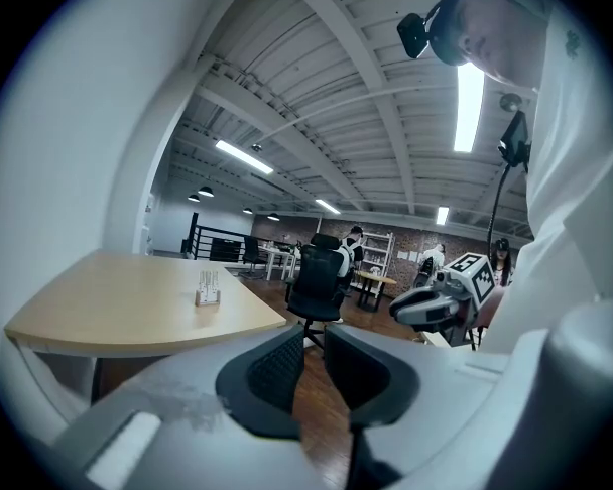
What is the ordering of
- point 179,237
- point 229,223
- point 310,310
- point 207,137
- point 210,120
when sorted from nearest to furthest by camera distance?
point 310,310 → point 210,120 → point 207,137 → point 179,237 → point 229,223

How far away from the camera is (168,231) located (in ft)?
13.52

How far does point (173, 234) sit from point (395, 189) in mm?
6766

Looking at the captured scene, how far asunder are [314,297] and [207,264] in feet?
3.60

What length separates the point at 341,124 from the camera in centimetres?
190.4

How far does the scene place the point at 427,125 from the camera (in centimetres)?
132.4

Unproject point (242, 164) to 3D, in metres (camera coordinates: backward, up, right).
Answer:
(-3.488, 2.050, -1.635)

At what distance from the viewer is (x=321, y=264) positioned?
1712 mm

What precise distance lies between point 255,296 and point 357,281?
13.440 feet

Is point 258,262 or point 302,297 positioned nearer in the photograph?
point 302,297

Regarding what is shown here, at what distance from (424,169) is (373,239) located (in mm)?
2674

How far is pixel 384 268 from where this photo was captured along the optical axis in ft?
12.94

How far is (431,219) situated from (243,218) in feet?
20.88

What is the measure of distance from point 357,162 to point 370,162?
26.3 cm

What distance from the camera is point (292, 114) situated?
6.148ft

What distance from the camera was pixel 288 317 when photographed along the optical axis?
6.655 feet

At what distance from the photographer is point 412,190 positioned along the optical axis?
2.57m

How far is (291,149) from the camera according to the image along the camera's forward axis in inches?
92.65

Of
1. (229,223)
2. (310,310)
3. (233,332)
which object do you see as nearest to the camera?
(233,332)

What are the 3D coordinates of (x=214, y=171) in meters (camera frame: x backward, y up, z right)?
(-4.409, 2.458, -3.092)

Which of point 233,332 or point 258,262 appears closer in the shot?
point 233,332

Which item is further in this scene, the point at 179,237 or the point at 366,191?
the point at 179,237

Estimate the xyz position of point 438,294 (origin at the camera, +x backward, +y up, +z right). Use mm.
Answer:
(-209, -87, 228)
